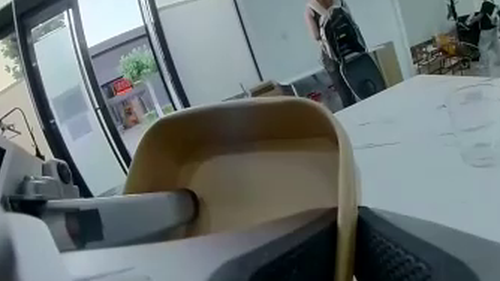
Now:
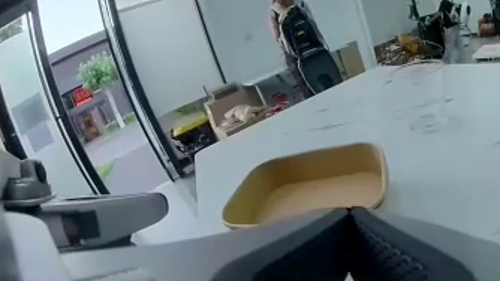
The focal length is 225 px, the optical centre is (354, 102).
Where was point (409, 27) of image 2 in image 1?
[447, 27]
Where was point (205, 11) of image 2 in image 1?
[243, 9]
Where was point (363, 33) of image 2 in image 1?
[399, 33]
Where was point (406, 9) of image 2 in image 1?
[444, 9]
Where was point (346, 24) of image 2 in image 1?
[383, 24]
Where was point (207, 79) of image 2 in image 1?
[244, 77]
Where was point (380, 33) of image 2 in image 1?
[417, 33]
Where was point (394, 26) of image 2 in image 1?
[431, 26]
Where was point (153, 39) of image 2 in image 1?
[192, 36]
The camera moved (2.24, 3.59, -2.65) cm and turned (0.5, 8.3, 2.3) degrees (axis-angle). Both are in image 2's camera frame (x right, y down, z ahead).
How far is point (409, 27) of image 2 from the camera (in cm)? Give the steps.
Match in image 1: (447, 27)
Lens distortion: too large to triangulate
Estimated depth ≈ 471.5 cm
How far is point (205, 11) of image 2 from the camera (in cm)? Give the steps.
Match in image 1: (243, 9)
Lens distortion: too large to triangulate
Estimated depth ≈ 222.6 cm
